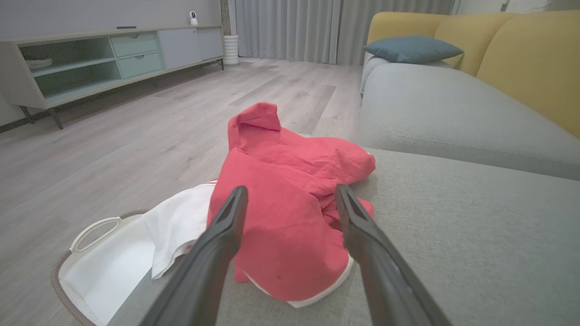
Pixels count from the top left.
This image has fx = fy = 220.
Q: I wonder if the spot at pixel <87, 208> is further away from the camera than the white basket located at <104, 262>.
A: yes
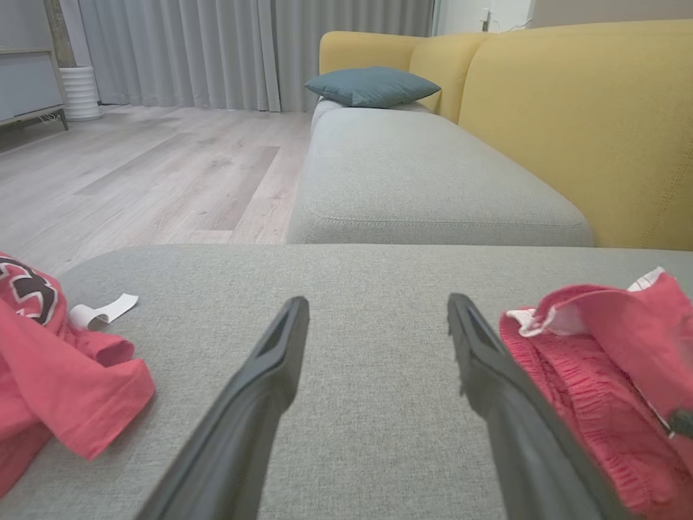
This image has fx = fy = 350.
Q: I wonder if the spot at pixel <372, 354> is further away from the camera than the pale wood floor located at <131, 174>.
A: no
